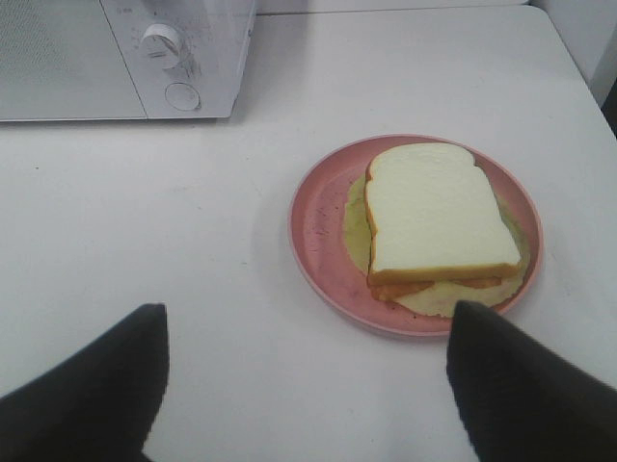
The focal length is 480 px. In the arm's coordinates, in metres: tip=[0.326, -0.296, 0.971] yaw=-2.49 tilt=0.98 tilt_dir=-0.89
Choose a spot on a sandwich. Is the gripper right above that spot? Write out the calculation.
Sandwich: at (434, 212)
Where the gripper would land: below the image
Offset right in the image: about 0.095 m
Offset up in the image: about 0.174 m
Image right, in the arm's axes = (cos(yaw), sin(yaw)) = (cos(-2.49), sin(-2.49)) = (-0.795, -0.606)
Image up, in the arm's axes = (-sin(yaw), cos(yaw)) = (0.606, -0.795)
Move = offset right * image right + offset up * image up = 0.095 * (-0.795, -0.606) + 0.174 * (0.606, -0.795) = (0.030, -0.196) m
Target = tip + move = (0.326, -0.296) + (0.030, -0.196) = (0.356, -0.492) m
Distance to move = sqrt(0.030^2 + (-0.196)^2) = 0.198 m
Lined up (within 0.02 m)? 0.198 >= 0.02, so no
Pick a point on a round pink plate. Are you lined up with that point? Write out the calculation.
Round pink plate: at (318, 232)
Where the gripper would land: below the image
Offset right in the image: about 0.005 m
Offset up in the image: about 0.189 m
Image right, in the arm's axes = (cos(yaw), sin(yaw)) = (cos(-2.49), sin(-2.49)) = (-0.795, -0.606)
Image up, in the arm's axes = (-sin(yaw), cos(yaw)) = (0.606, -0.795)
Move = offset right * image right + offset up * image up = 0.005 * (-0.795, -0.606) + 0.189 * (0.606, -0.795) = (0.111, -0.153) m
Target = tip + move = (0.326, -0.296) + (0.111, -0.153) = (0.437, -0.449) m
Distance to move = sqrt(0.111^2 + (-0.153)^2) = 0.189 m
Lined up (within 0.02 m)? 0.189 >= 0.02, so no
